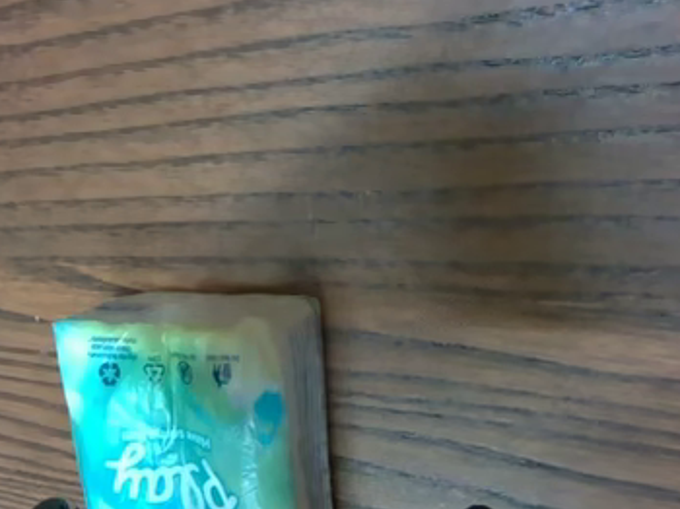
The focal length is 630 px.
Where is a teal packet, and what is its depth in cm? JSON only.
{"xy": [193, 368], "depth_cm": 11.6}
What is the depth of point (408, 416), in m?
0.14
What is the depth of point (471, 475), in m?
0.14
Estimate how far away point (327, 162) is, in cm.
13.0
